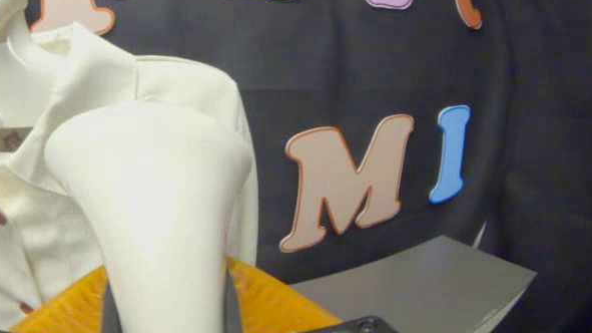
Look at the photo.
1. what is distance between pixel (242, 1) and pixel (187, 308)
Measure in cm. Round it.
58 cm
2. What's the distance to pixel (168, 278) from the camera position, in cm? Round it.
10 cm
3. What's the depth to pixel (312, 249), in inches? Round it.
28 in
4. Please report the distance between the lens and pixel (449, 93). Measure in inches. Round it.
30 in
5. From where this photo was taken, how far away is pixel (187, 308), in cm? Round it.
9 cm
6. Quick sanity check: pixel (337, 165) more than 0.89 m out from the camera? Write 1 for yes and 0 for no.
0
